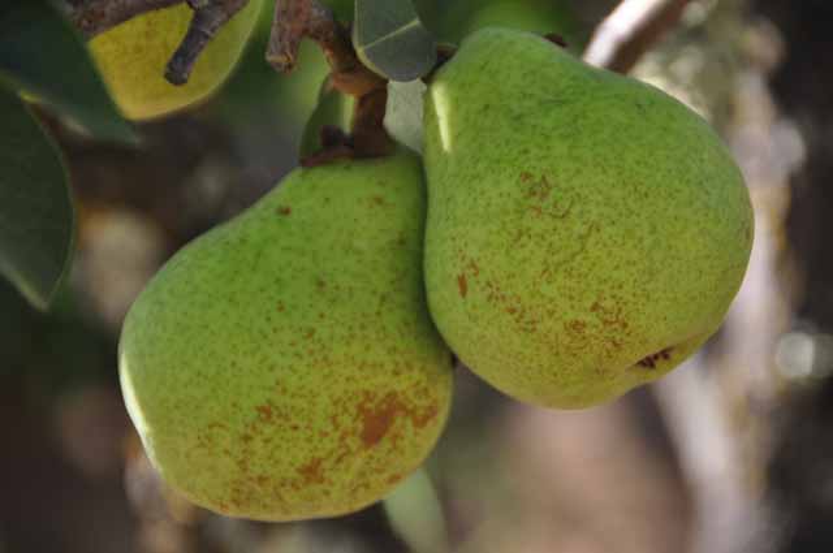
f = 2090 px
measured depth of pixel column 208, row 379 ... 44 cm.
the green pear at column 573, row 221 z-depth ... 41 cm.
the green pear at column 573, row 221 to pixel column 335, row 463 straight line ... 8 cm.
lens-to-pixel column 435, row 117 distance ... 46 cm.
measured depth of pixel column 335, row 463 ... 45 cm.
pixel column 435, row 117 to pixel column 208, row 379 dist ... 8 cm.
